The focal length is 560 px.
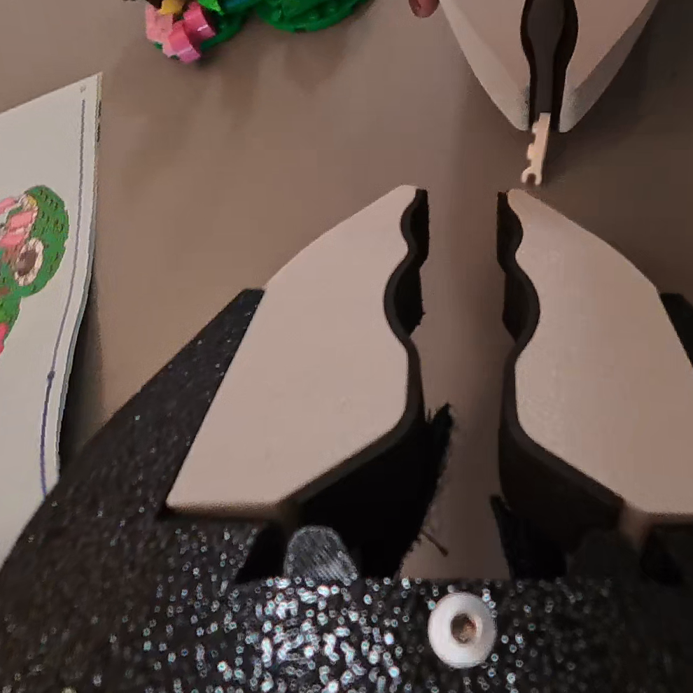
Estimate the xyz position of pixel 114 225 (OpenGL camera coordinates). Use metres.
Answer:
(-0.089, 0.051, -0.239)

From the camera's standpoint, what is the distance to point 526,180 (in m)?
0.164

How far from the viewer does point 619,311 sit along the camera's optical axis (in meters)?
0.084

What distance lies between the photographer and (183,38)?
0.736 ft

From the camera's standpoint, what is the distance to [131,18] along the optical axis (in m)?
0.261

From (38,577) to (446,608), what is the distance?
0.041 metres

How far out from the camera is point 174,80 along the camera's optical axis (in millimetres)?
241

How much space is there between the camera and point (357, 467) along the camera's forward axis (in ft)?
0.236

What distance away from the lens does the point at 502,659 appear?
0.171ft

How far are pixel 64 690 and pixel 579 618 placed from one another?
0.148ft

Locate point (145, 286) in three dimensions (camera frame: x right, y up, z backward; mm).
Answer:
(-71, 25, -226)

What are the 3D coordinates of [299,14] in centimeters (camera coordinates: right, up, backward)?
(-1.9, 13.3, -21.3)

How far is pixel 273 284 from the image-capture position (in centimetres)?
10.0

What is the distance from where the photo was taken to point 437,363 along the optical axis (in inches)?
6.72
